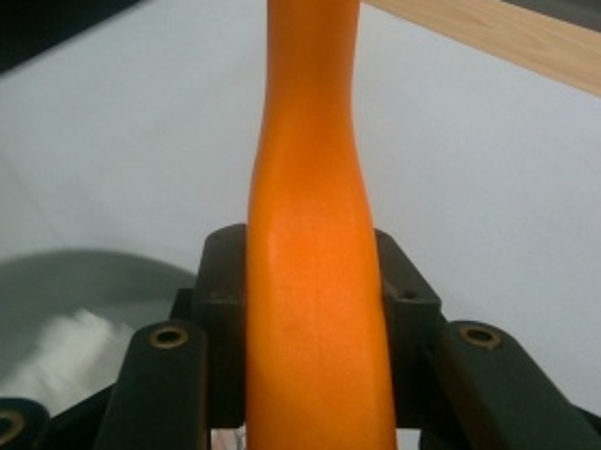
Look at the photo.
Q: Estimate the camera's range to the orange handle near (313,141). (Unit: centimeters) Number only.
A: 9.3
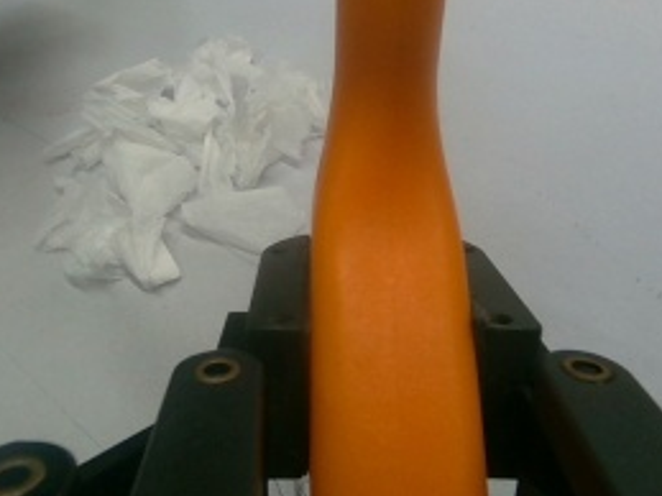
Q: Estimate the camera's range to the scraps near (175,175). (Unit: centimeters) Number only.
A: 28.2
